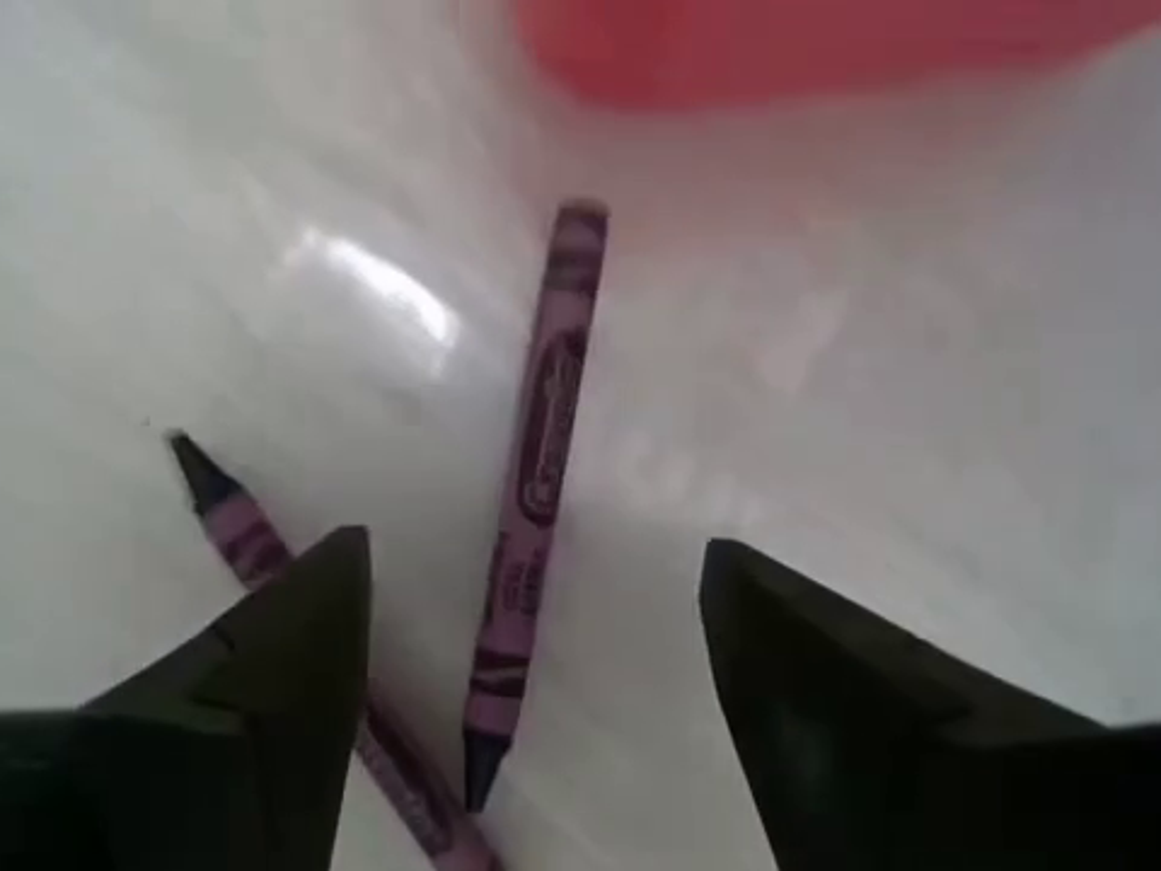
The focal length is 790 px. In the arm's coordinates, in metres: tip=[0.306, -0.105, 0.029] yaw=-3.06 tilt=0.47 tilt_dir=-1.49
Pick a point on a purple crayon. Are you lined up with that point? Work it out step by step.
Purple crayon: at (533, 487)
Where the gripper would land: (535, 568)
Error right in the picture ≈ -0.001 m
Error up in the picture ≈ 0.012 m
Picture right, in the arm's axes = (cos(yaw), sin(yaw)) = (cos(-3.06), sin(-3.06)) = (-0.997, -0.082)
Picture up, in the arm's axes = (-sin(yaw), cos(yaw)) = (0.082, -0.997)
Move = error right × picture right + error up × picture up = -0.001 × (-0.997, -0.082) + 0.012 × (0.082, -0.997) = (0.002, -0.012) m
New position = tip + move = (0.306, -0.105) + (0.002, -0.012) = (0.308, -0.117) m
Distance to move = √(0.002² + (-0.012)²) = 0.012 m
Lined up (within 0.02 m)? 0.012 < 0.02, so yes
